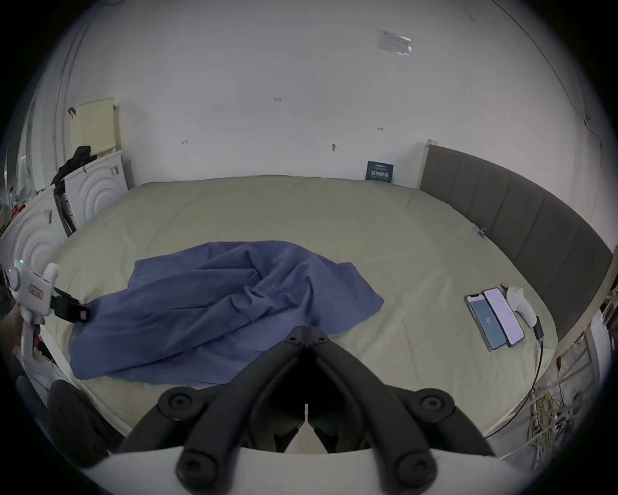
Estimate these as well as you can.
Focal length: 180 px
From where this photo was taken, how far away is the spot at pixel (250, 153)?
about 38 in
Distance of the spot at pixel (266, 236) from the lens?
about 18 in
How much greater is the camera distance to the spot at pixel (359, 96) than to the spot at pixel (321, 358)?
about 28 in
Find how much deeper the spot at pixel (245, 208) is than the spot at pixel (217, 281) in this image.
about 12 in
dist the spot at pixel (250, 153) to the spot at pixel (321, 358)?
about 45 in
